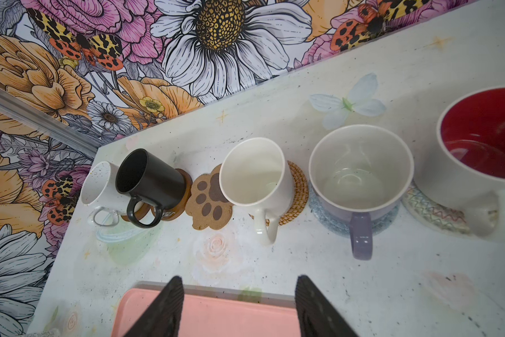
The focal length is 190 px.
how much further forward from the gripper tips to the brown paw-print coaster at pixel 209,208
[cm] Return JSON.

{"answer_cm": 22.8}

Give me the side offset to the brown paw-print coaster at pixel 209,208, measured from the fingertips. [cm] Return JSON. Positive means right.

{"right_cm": -5.1}

